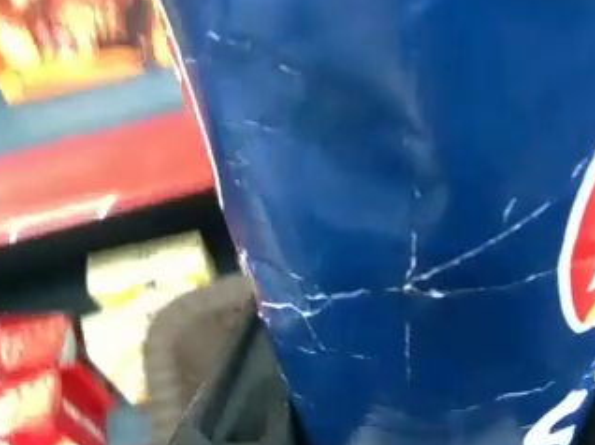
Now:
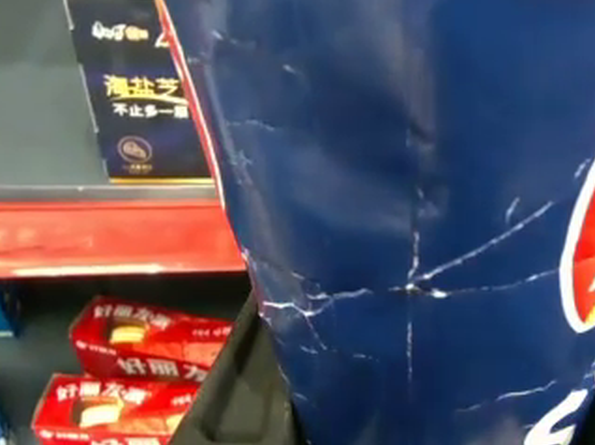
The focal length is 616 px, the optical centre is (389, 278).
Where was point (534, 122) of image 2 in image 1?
on the gripper
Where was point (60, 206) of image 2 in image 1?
out of view
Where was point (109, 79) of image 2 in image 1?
out of view
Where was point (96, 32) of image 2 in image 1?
out of view
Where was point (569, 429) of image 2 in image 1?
on the gripper
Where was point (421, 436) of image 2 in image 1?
on the gripper
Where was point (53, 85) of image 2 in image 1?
out of view
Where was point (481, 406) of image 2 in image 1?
on the gripper
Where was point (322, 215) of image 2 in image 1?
on the gripper
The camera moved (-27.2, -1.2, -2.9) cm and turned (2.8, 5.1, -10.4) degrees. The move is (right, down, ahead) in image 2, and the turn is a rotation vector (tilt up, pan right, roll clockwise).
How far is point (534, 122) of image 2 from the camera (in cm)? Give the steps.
Same point in image 1: it moves with the camera, so can't triangulate
Estimated depth ≈ 5.2 cm
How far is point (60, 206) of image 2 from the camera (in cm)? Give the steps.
Same point in image 1: out of view, so can't triangulate
Estimated depth ≈ 30.3 cm
